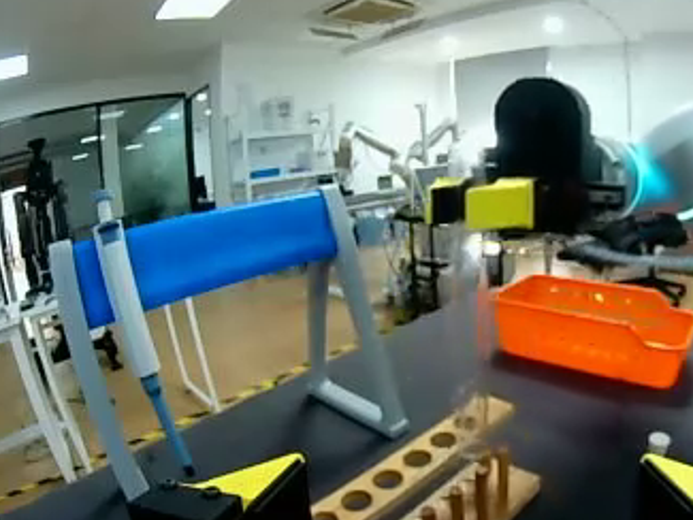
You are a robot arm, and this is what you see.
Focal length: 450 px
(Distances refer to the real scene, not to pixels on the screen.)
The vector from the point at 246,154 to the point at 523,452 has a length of 179.2 inches.
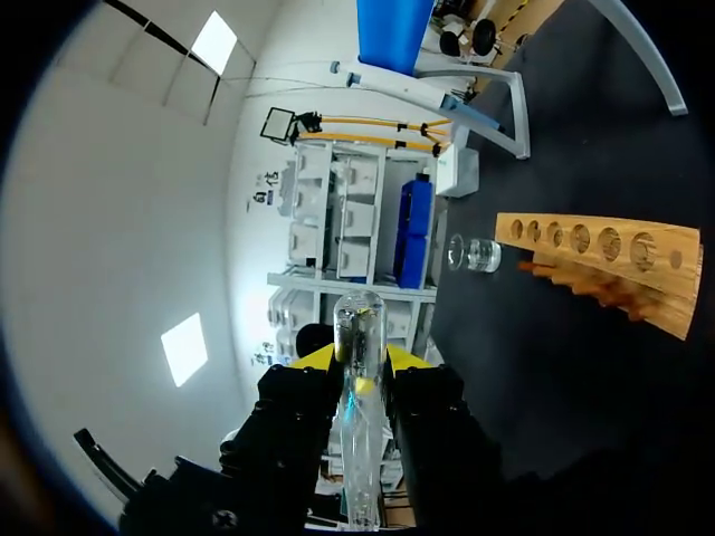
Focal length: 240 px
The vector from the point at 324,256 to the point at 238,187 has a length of 52.5 inches.
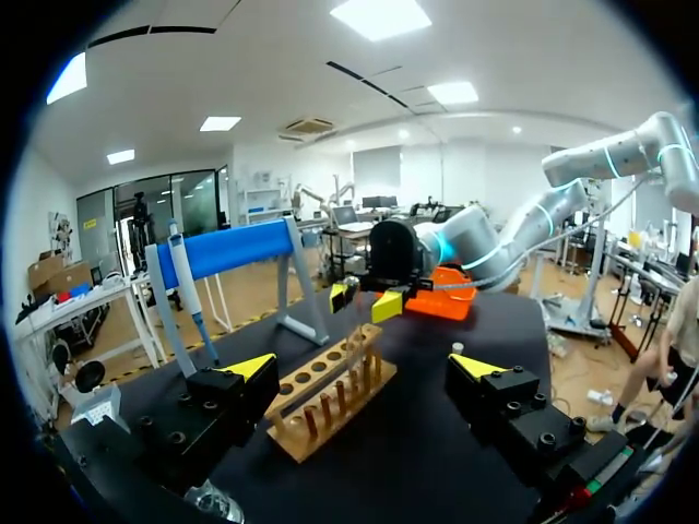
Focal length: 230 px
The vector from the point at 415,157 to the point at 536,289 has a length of 182.7 inches.
